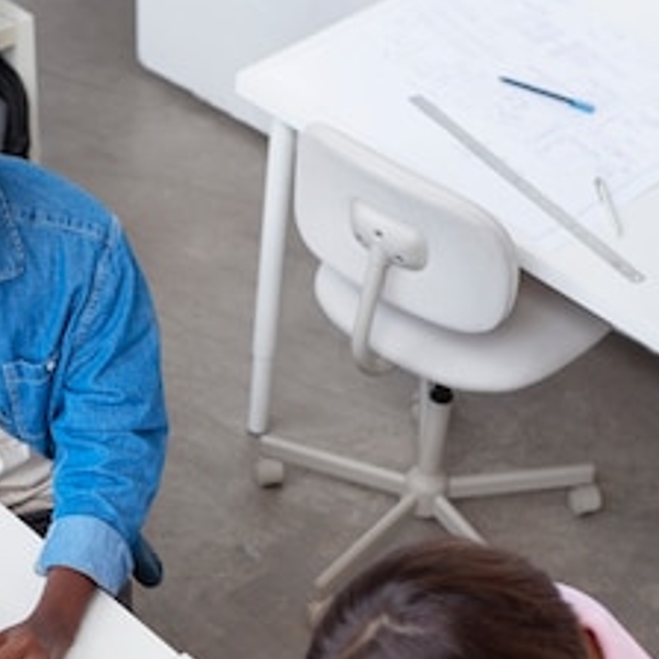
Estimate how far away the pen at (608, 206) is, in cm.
239.3
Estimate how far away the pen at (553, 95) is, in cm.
256.4
